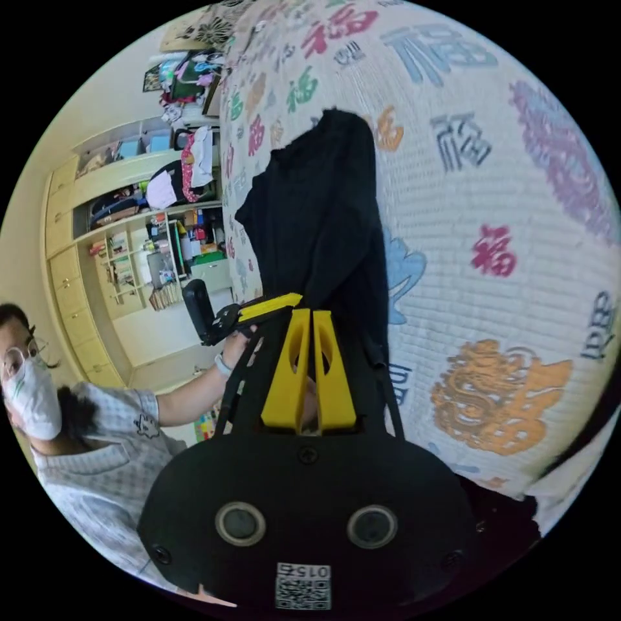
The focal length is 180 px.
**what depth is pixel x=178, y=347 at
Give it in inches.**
It's about 101.7 in away.

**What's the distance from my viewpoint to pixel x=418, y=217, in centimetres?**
Its depth is about 15.9 cm.

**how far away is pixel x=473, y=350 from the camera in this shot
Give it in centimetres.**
Maybe 14.9 cm.

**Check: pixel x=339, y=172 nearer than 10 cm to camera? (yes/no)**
no

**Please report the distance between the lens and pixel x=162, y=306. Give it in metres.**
It's about 1.838 m away.

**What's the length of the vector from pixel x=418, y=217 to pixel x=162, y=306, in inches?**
Straight line: 102.7 in.

